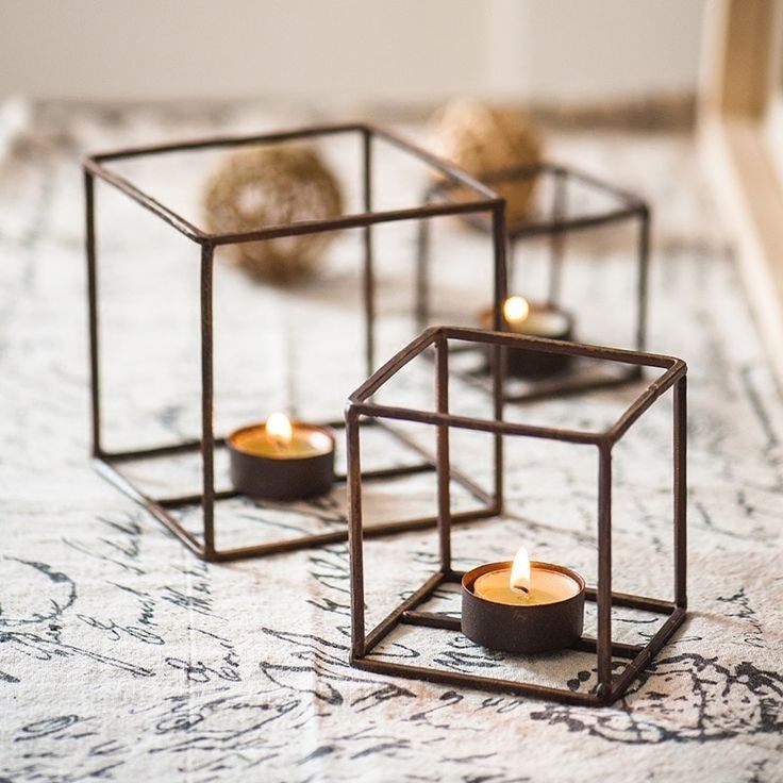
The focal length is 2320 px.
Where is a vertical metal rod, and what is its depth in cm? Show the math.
Location: (207, 400)
Opposite edges: (205, 243), (207, 557)
Size in pixels = √((207 − 205)² + (557 − 243)²) = 314 px
Real size ≈ 11.3 cm
Distance from the camera = focal length × real size ÷ size in pixels = 2320 × 11.3 ÷ 314 = 83.5 cm
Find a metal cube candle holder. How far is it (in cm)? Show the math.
Location: (207, 372)
Opposite edges: (156, 516), (383, 130)
Size in pixels = √((383 − 156)² + (516 − 130)²) = 448 px
Real size ≈ 17.0 cm
Distance from the camera = focal length × real size ÷ size in pixels = 2320 × 17.0 ÷ 448 = 88.0 cm
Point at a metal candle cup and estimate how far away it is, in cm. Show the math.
Location: (522, 617)
Opposite edges: (462, 612), (583, 618)
Size in pixels = √((583 − 462)² + (618 − 612)²) = 121 px
Real size ≈ 4.1 cm
Distance from the camera = focal length × real size ÷ size in pixels = 2320 × 4.1 ÷ 121 = 78.6 cm
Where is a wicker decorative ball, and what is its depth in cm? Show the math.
Location: (272, 204)
Opposite edges: (255, 147), (294, 280)
Size in pixels = √((294 − 255)² + (280 − 147)²) = 139 px
Real size ≈ 6.9 cm
Distance from the camera = focal length × real size ÷ size in pixels = 2320 × 6.9 ÷ 139 = 115.2 cm
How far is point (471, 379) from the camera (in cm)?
103.7
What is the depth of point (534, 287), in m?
1.197
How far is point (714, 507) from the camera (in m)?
0.909
